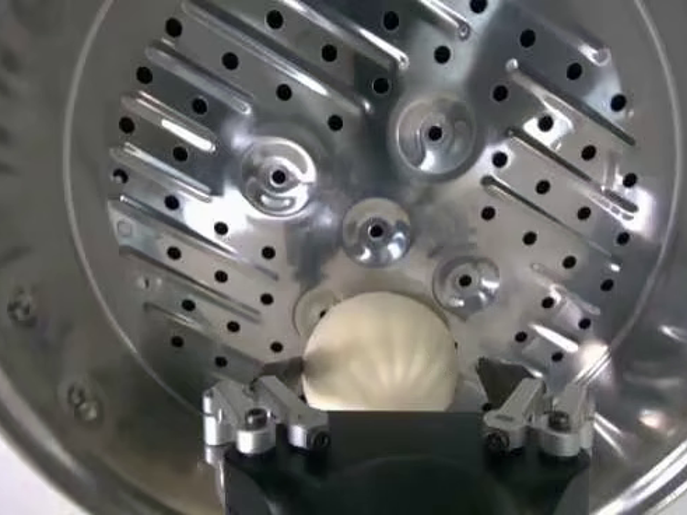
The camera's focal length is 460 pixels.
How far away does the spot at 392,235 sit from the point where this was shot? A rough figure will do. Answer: 22 centimeters
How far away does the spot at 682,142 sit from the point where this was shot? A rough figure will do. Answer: 19 centimeters
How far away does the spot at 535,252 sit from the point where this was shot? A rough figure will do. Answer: 22 centimeters
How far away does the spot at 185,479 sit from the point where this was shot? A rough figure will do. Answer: 22 centimeters
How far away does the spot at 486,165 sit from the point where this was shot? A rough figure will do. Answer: 20 centimeters
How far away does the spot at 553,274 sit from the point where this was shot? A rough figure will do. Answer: 22 centimeters
